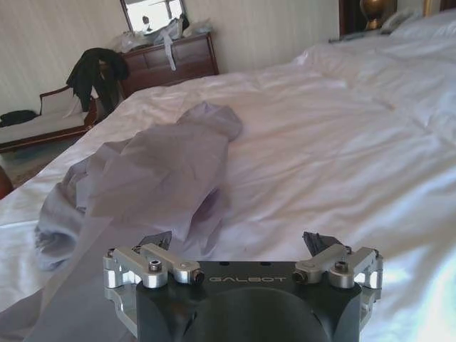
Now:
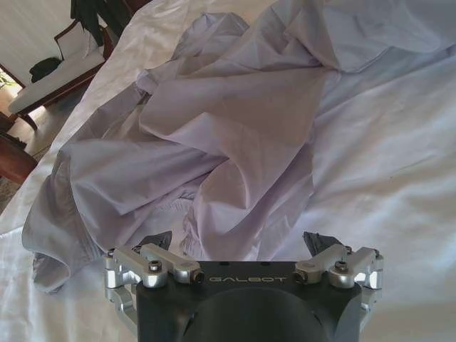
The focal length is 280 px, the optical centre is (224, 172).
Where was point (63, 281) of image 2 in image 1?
[68, 255]
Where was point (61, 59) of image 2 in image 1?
[38, 114]
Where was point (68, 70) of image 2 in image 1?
[43, 124]
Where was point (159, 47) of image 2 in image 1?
[158, 119]
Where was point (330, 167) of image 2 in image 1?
[289, 198]
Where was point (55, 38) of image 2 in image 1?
[41, 95]
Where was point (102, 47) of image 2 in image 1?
[86, 113]
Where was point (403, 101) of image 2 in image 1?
[334, 170]
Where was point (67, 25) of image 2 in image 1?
[57, 88]
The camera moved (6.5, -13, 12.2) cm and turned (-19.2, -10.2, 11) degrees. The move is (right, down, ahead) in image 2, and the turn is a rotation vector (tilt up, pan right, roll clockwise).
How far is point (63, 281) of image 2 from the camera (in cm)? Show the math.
In image 1: (68, 255)
Lens distortion: small
Without the rotation = (68, 255) rotated by (19.2, 10.2, -11) degrees = (142, 177)
Shift in y = 177 - 281 = -104 px
Pixels from centre = 177 - 172 = 5 px
Depth = (focal length * move down - pixels from centre * move ahead) / shift = (280 * (-13) - 5 * 12.2) / (-104) = (-3640 - 61) / (-104) = -3701 / (-104) = 35.6 cm
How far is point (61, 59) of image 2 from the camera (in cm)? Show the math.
In image 1: (38, 114)
Lens distortion: small
Without the rotation = (38, 114) rotated by (19.2, 10.2, -11) degrees = (71, 52)
Shift in x = 71 - 61 = 10 px
Pixels from centre = 71 - 224 = -153 px
Depth = (focal length * move right - pixels from centre * move ahead) / shift = (280 * 6.5 - (-153) * 12.2) / 10 = (1820 - (-1866.6)) / 10 = 3686.6 / 10 = 368.7 cm
